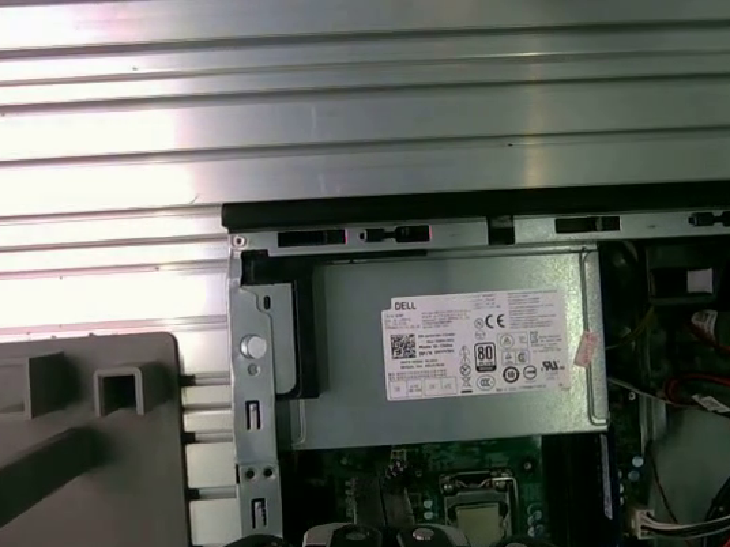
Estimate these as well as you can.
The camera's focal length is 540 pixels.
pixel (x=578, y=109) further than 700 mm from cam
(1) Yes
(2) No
(2)
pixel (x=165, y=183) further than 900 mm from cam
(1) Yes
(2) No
(2)
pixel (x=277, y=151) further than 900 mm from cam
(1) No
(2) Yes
(1)
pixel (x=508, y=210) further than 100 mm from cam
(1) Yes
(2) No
(1)
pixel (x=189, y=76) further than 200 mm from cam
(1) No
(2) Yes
(2)
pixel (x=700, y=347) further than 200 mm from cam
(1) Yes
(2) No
(1)
